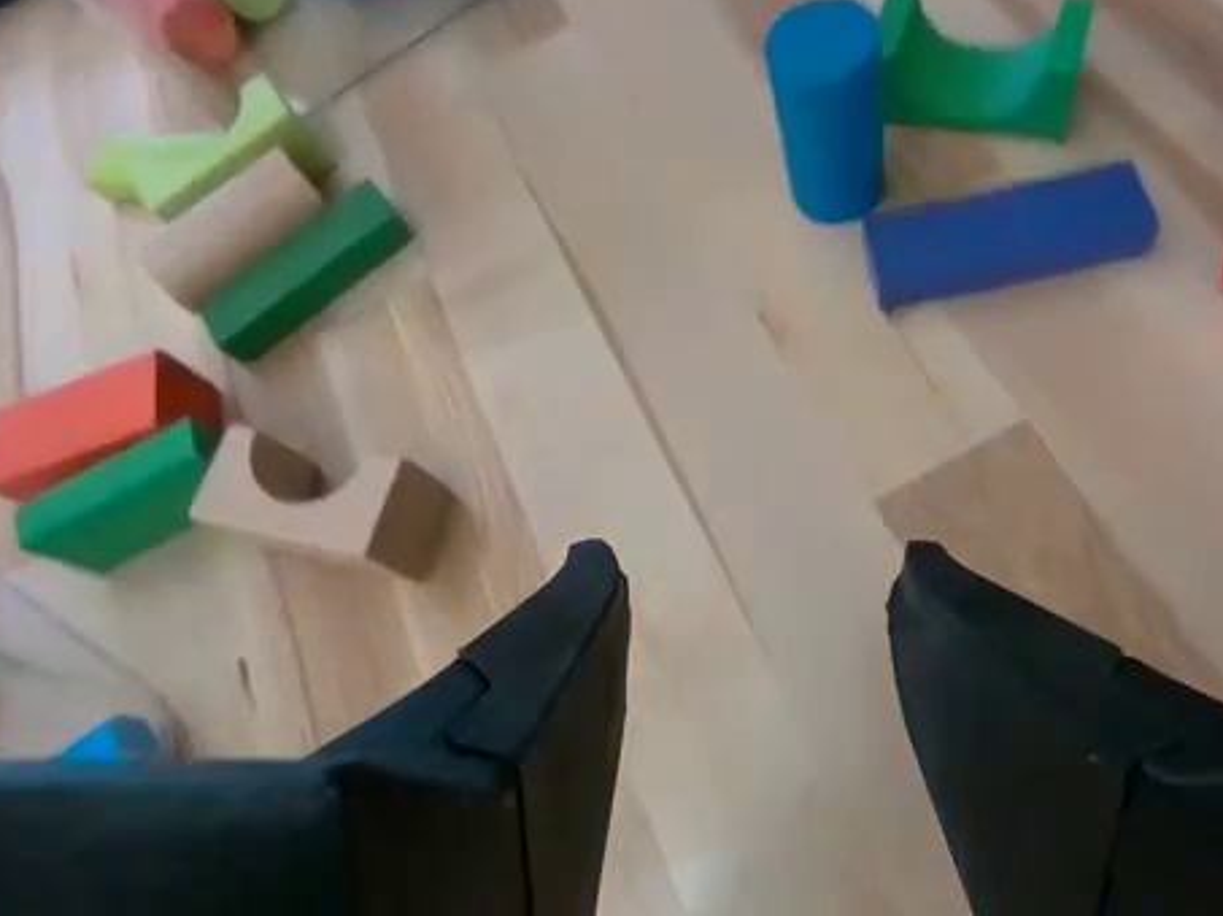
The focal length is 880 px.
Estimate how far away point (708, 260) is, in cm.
27.6
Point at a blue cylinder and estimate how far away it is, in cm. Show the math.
Location: (824, 39)
Edges: (776, 112), (881, 106)
Size in pixels = √((881 − 776)² + (112 − 106)²) = 105 px
Physical size ≈ 2.8 cm
Depth = focal length × physical size / size in pixels = 880 × 2.8 / 105 = 23.5 cm
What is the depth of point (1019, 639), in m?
0.077
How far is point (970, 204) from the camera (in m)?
0.245
